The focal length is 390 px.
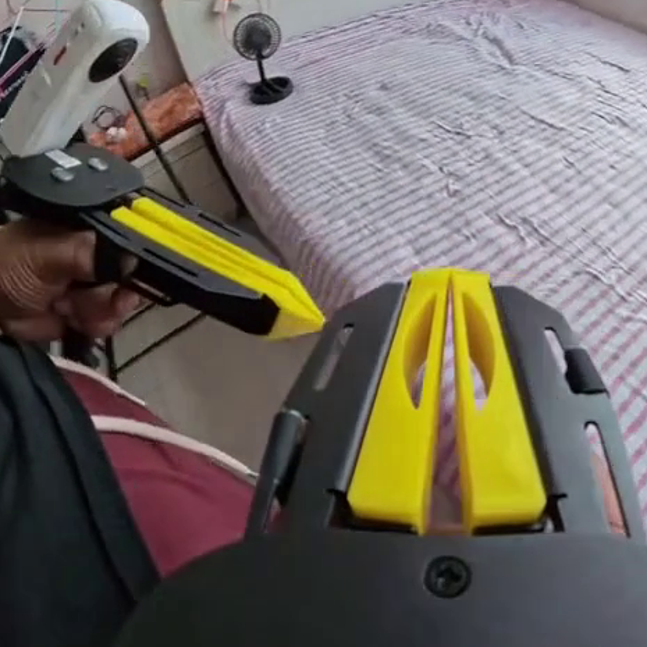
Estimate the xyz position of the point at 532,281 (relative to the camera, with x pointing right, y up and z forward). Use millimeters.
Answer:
(375, 72, 633)

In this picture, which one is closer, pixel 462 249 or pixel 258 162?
pixel 462 249

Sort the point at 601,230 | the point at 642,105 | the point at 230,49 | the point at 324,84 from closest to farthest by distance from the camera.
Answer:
the point at 601,230
the point at 642,105
the point at 324,84
the point at 230,49

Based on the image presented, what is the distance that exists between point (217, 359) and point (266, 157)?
762mm

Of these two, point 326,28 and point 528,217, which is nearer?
point 528,217

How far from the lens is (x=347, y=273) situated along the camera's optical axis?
2.485ft

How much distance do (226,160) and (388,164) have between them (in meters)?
0.58

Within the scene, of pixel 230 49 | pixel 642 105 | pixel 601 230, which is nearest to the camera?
pixel 601 230

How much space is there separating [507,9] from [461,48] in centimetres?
58.4

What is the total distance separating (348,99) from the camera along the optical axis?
3.694ft

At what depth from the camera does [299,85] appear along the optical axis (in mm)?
1243

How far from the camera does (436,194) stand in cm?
81.6

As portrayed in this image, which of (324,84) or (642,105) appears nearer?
(642,105)

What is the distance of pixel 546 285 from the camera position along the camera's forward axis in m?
0.62

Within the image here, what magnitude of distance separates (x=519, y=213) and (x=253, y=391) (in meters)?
1.02

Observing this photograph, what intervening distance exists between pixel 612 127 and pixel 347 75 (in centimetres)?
91.1

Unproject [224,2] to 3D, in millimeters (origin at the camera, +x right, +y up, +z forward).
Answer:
(-490, 1204, 1228)

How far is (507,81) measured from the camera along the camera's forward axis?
3.316 feet

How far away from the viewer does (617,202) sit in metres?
0.66

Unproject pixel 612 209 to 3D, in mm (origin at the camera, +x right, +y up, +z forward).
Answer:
(617, 244, 658)

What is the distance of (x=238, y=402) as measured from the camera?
1.36m

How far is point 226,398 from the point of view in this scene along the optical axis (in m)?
1.39

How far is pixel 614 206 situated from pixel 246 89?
1.27 metres
